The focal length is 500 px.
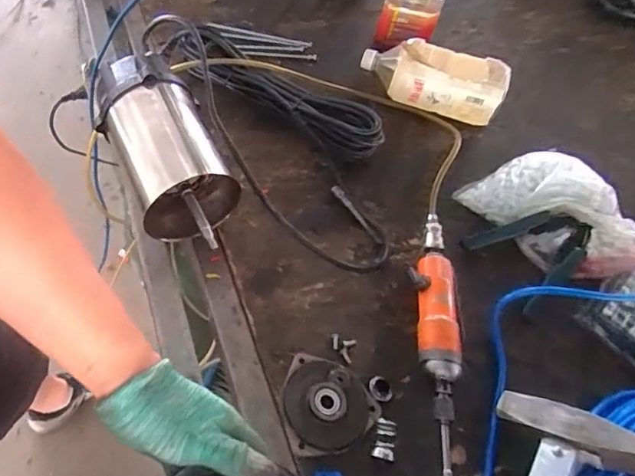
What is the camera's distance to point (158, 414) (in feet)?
1.202

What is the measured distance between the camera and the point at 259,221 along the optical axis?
25.14 inches

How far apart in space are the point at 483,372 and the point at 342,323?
15.3cm

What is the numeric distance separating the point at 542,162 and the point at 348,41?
408 millimetres

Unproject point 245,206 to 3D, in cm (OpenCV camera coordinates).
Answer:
(-9.8, -4.2, 64.9)

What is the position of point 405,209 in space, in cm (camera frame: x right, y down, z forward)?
(11.1, -3.9, 68.7)

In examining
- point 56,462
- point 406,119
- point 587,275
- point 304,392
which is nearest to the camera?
point 304,392

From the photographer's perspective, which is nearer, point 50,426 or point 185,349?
point 185,349

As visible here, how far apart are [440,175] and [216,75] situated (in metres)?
0.366

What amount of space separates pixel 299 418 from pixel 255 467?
0.132 meters

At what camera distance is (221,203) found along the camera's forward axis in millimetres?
630

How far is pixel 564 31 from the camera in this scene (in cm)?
97.5

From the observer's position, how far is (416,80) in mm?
755

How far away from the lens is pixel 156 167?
54.9 cm

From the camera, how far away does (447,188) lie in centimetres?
73.3

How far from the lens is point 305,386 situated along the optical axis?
52.7cm

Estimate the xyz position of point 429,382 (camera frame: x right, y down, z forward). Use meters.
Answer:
(0.112, 0.150, 0.564)

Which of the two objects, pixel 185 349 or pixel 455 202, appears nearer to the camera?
pixel 185 349

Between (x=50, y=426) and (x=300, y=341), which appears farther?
(x=50, y=426)

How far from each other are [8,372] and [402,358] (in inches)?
18.73

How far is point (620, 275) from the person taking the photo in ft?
2.169

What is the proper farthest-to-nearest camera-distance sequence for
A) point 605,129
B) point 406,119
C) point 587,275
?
point 605,129
point 406,119
point 587,275

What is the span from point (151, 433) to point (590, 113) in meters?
0.825
